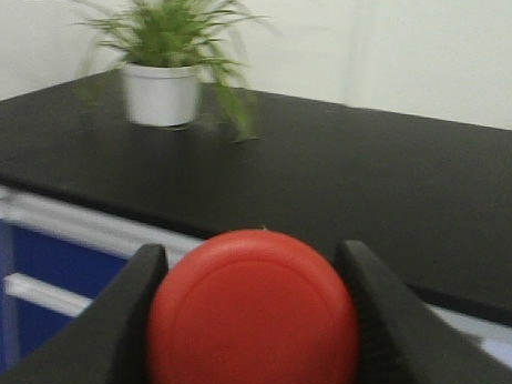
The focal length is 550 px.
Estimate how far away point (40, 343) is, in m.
0.958
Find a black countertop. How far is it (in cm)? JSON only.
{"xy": [377, 180], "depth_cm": 90.5}
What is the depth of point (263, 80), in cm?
150.2
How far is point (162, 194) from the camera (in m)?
0.841
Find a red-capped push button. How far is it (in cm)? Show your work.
Position in the image: (251, 334)
Edges: (147, 331), (357, 331)
Size in the image = 357 − 147 = 210 px
Physical size ≈ 3.5 cm
Distance from the camera = focal length × physical size / size in the image = 550 × 3.5 / 210 = 9.2 cm
